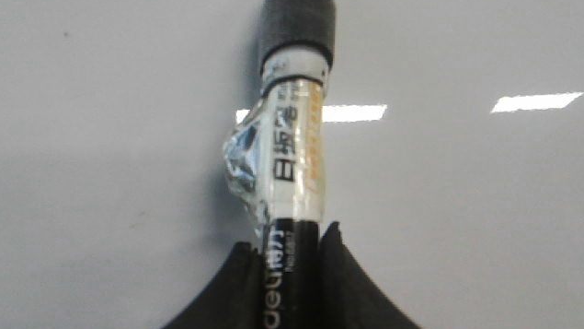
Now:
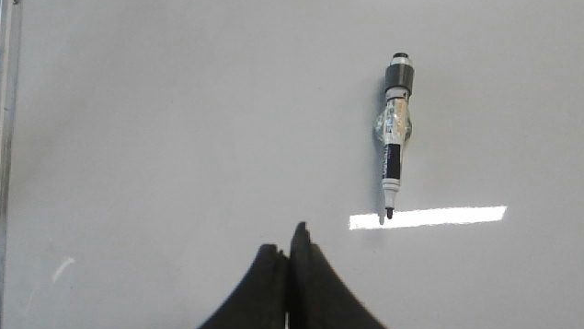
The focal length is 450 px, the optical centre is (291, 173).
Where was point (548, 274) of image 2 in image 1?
out of view
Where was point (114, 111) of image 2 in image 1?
out of view
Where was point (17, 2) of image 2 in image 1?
out of view
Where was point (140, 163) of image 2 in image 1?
out of view
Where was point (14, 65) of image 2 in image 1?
out of view
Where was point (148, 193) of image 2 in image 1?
out of view
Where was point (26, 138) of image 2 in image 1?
out of view
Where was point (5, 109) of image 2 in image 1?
out of view
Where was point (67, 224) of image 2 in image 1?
out of view
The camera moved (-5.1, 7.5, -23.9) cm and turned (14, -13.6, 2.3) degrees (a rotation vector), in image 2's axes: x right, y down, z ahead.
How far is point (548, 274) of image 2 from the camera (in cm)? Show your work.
Match in image 1: out of view, so can't triangulate
Depth ≈ 35.0 cm
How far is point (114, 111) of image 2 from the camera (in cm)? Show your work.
Match in image 1: out of view, so can't triangulate
Depth ≈ 40.5 cm
